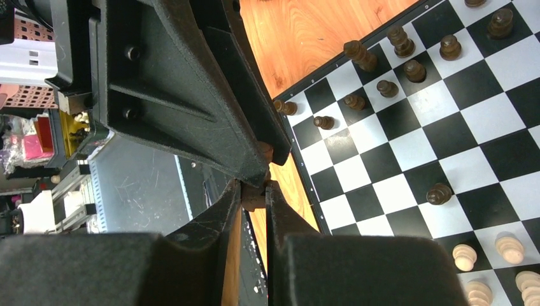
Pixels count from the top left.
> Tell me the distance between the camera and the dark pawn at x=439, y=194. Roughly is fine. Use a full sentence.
Seen from the camera, the dark pawn at x=439, y=194 lies at a depth of 222 mm.
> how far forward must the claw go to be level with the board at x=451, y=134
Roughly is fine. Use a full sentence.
The forward distance from the fingertips along the approach axis to the board at x=451, y=134 is 84 mm.
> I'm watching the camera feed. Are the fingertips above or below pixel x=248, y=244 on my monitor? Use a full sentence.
The fingertips appear above pixel x=248, y=244 in the photo.
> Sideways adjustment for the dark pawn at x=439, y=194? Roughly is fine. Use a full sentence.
In the left-right direction, the dark pawn at x=439, y=194 is displaced from the claw by 147 mm to the right.
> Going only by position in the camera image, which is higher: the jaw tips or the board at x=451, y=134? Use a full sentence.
The board at x=451, y=134 is higher in the camera image.
